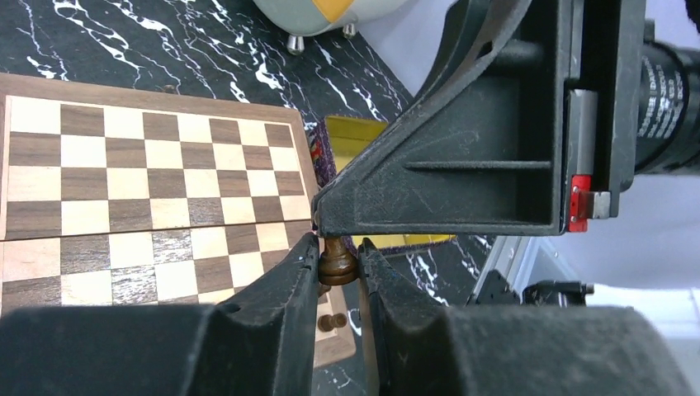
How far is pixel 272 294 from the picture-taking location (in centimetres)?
8.6

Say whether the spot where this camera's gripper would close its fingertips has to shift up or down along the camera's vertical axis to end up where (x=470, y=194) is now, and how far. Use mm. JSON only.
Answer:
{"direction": "up", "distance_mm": 20}

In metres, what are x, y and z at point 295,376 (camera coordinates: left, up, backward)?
(0.009, -0.033, -0.068)

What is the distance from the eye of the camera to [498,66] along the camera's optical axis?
122 millimetres

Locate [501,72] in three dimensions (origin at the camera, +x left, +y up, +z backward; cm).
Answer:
(-5.6, 4.5, -12.5)

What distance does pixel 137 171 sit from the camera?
0.31 m

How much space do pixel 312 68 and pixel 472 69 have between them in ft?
1.43

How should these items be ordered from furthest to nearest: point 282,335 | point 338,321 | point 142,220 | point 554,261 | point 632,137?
point 554,261 > point 338,321 > point 142,220 > point 632,137 > point 282,335

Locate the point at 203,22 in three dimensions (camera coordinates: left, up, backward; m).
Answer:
(0.176, 0.225, -0.445)

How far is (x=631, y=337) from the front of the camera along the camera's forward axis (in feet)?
0.10

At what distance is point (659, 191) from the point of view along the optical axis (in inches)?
21.43

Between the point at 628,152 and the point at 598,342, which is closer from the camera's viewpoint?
the point at 598,342

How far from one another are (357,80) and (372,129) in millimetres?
126

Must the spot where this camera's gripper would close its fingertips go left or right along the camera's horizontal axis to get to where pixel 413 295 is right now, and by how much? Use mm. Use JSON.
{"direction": "right", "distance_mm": 19}

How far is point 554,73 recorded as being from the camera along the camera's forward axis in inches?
4.56

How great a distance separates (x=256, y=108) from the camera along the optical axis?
0.41 m

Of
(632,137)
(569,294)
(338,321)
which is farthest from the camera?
(569,294)

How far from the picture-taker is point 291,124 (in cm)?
42.4

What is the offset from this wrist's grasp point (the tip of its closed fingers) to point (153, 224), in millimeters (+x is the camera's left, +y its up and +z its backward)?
(159, -2, -152)

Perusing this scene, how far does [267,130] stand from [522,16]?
12.66 inches

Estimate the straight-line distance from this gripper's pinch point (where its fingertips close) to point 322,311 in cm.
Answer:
22.5

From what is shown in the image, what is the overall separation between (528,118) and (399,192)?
0.05 metres

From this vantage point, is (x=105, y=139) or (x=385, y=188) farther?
(x=105, y=139)

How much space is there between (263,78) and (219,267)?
10.28 inches

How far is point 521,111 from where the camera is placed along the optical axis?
0.425 feet

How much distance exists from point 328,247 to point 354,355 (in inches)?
11.66

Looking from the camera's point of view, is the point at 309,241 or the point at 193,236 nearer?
the point at 309,241
